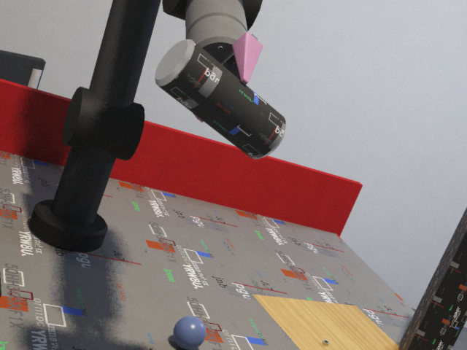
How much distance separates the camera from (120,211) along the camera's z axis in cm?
131.3

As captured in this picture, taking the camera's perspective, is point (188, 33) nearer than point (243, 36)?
No

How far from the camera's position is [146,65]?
351.2cm

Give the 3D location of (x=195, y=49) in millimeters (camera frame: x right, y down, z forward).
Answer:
(-34, -114, 655)

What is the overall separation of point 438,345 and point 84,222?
547 millimetres

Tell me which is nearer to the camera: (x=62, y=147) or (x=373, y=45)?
(x=62, y=147)

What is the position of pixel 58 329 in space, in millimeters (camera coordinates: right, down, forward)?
(-212, 186, 870)

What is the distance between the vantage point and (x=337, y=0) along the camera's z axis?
343.4 centimetres

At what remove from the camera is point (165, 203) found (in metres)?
1.45

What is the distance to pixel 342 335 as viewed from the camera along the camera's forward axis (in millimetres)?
1163

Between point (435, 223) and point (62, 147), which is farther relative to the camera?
point (435, 223)

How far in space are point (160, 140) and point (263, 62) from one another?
2113mm

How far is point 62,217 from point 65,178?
0.06m

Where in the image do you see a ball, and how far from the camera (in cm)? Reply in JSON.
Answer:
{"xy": [189, 332], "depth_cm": 91.7}

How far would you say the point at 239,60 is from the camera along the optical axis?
0.70 metres

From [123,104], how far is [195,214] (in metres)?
0.44

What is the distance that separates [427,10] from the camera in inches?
135.75

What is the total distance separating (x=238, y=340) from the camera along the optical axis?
1016mm
